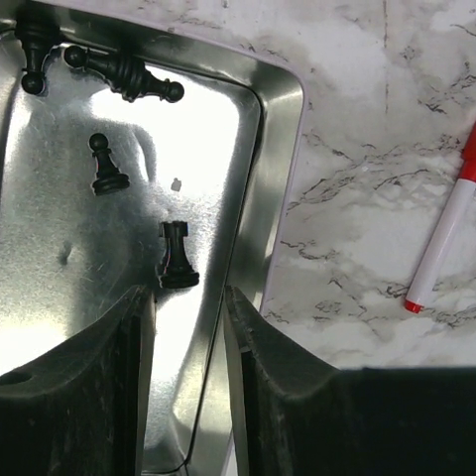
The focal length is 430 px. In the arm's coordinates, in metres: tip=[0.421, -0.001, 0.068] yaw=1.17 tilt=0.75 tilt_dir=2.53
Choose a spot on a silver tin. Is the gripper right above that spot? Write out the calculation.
Silver tin: at (271, 149)
Spot straight below the gripper: (173, 272)
Gap right in the image ≈ 0.042 m
Gap up in the image ≈ 0.052 m
Image right, in the arm's axes = (cos(yaw), sin(yaw)) = (cos(1.17), sin(1.17)) = (0.390, 0.921)
Image up, in the arm's axes = (-sin(yaw), cos(yaw)) = (-0.921, 0.390)
Move = gap right · image right + gap up · image up = 0.042 · (0.390, 0.921) + 0.052 · (-0.921, 0.390) = (-0.032, 0.059) m
New position = tip + move = (0.421, -0.001) + (-0.032, 0.059) = (0.389, 0.058) m
Length of the move = √((-0.032)² + 0.059²) = 0.067 m
Lined up (within 0.02 m)? 0.067 ≥ 0.02, so no
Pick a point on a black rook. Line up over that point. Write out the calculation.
Black rook: at (177, 257)
Spot straight below the gripper: (173, 272)
Gap right in the image ≈ 0.001 m
Gap up in the image ≈ 0.007 m
Image right, in the arm's axes = (cos(yaw), sin(yaw)) = (cos(1.17), sin(1.17)) = (0.390, 0.921)
Image up, in the arm's axes = (-sin(yaw), cos(yaw)) = (-0.921, 0.390)
Move = gap right · image right + gap up · image up = 0.001 · (0.390, 0.921) + 0.007 · (-0.921, 0.390) = (-0.006, 0.004) m
New position = tip + move = (0.421, -0.001) + (-0.006, 0.004) = (0.415, 0.003) m
Length of the move = √((-0.006)² + 0.004²) = 0.007 m
Lined up already (within 0.02 m)? 0.007 < 0.02, so yes
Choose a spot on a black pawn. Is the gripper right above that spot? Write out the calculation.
Black pawn: at (105, 170)
Spot straight below the gripper: (173, 272)
Gap right in the image ≈ -0.027 m
Gap up in the image ≈ 0.044 m
Image right, in the arm's axes = (cos(yaw), sin(yaw)) = (cos(1.17), sin(1.17)) = (0.390, 0.921)
Image up, in the arm's axes = (-sin(yaw), cos(yaw)) = (-0.921, 0.390)
Move = gap right · image right + gap up · image up = -0.027 · (0.390, 0.921) + 0.044 · (-0.921, 0.390) = (-0.051, -0.008) m
New position = tip + move = (0.421, -0.001) + (-0.051, -0.008) = (0.370, -0.009) m
Length of the move = √((-0.051)² + (-0.008)²) = 0.052 m
Lined up (within 0.02 m)? 0.052 ≥ 0.02, so no
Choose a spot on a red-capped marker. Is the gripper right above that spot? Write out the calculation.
Red-capped marker: at (459, 208)
Spot straight below the gripper: (173, 272)
Gap right in the image ≈ 0.144 m
Gap up in the image ≈ 0.024 m
Image right, in the arm's axes = (cos(yaw), sin(yaw)) = (cos(1.17), sin(1.17)) = (0.390, 0.921)
Image up, in the arm's axes = (-sin(yaw), cos(yaw)) = (-0.921, 0.390)
Move = gap right · image right + gap up · image up = 0.144 · (0.390, 0.921) + 0.024 · (-0.921, 0.390) = (0.034, 0.142) m
New position = tip + move = (0.421, -0.001) + (0.034, 0.142) = (0.455, 0.141) m
Length of the move = √(0.034² + 0.142²) = 0.146 m
Lined up (within 0.02 m)? 0.146 ≥ 0.02, so no
